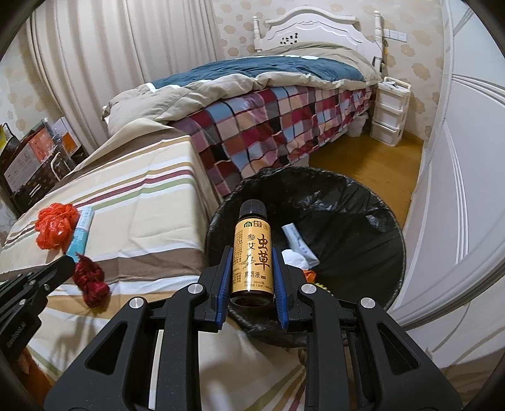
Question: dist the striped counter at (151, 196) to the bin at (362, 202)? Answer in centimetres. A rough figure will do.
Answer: 30 cm

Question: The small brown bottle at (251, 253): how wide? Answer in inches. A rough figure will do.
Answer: 1 in

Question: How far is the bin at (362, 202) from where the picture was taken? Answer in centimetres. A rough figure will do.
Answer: 27 cm

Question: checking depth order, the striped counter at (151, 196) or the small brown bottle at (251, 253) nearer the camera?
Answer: the small brown bottle

